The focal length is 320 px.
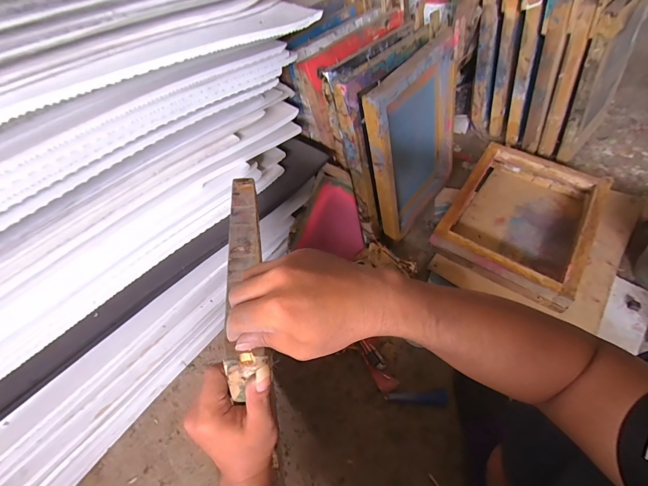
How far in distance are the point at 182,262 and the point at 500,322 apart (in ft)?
1.904

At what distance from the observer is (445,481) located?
64.3 centimetres

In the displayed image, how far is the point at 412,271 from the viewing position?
86.8 centimetres

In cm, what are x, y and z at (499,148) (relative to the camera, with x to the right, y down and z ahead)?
(56.2, -30.3, 103.7)

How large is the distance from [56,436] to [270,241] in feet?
1.946

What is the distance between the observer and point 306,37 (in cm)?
74.0

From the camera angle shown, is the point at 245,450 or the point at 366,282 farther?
the point at 245,450

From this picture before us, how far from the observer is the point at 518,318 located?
0.312 meters

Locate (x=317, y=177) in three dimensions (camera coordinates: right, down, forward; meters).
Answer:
(-0.016, -0.170, 0.841)

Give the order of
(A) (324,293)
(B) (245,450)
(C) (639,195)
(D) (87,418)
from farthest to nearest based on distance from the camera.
(C) (639,195), (D) (87,418), (B) (245,450), (A) (324,293)

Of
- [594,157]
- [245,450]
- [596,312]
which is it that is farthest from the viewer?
[594,157]

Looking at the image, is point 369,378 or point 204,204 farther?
point 369,378

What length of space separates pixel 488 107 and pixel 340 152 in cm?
63.8

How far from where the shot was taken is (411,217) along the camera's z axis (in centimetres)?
97.4

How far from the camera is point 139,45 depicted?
42.1cm

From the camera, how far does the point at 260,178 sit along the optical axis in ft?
2.372

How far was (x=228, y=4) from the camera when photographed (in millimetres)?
496

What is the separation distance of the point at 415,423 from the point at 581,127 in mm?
987

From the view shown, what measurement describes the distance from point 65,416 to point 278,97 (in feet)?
2.523

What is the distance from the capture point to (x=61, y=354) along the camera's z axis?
55.1cm

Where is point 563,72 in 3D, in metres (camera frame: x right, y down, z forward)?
(0.671, -0.478, 0.907)

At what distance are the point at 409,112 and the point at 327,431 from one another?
0.774 meters

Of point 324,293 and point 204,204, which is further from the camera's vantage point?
point 204,204
